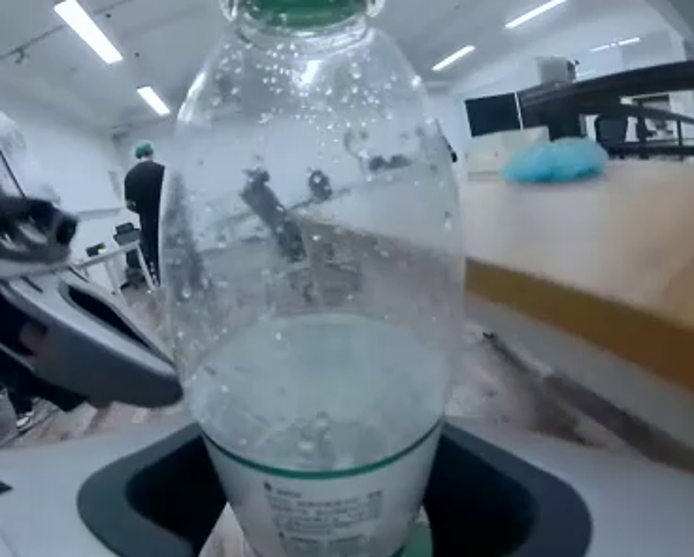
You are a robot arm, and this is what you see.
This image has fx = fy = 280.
Prompt: Estimate the distance between the camera and the surface at (110, 354).
Response: roughly 0.3 ft

Prompt: Estimate the distance between the camera and the surface at (89, 87).
Response: roughly 8.9 ft

Prompt: Estimate the distance between the camera and the surface at (513, 114).
Response: roughly 5.9 ft

Prompt: Estimate the distance between the camera and the surface at (76, 208).
Response: roughly 9.9 ft

Prompt: Estimate the distance between the camera and the surface at (517, 55).
Response: roughly 12.5 ft

Prompt: Estimate the distance between the camera and the surface at (432, 70).
Response: roughly 16.2 ft

Prompt: Report the depth value at the surface at (131, 89).
Response: roughly 10.9 ft

Prompt: How far is the surface at (131, 89) located from the surface at (89, 87)?
Response: roughly 2.4 ft

